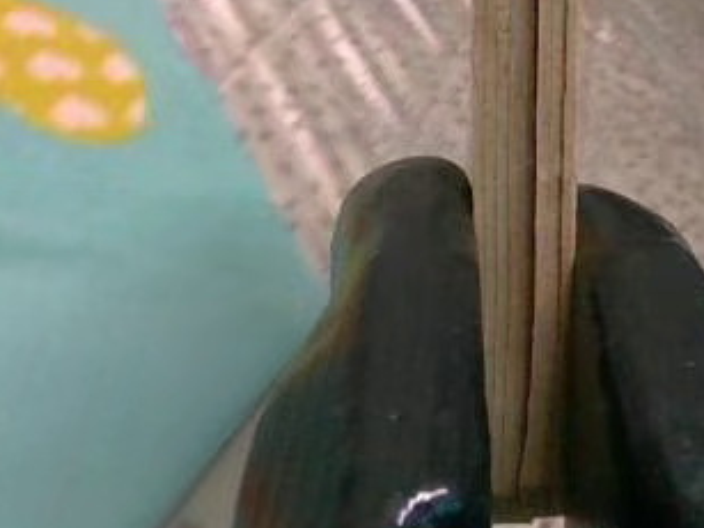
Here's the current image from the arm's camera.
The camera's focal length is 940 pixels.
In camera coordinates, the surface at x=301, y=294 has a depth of 13.8 inches.
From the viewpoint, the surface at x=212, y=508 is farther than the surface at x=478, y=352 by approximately 8.5 inches.
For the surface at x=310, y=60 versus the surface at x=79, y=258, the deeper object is the surface at x=310, y=60.
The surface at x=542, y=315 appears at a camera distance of 3.1 inches.
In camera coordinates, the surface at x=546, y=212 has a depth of 3.0 inches.
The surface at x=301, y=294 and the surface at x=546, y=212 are 10.9 inches apart.
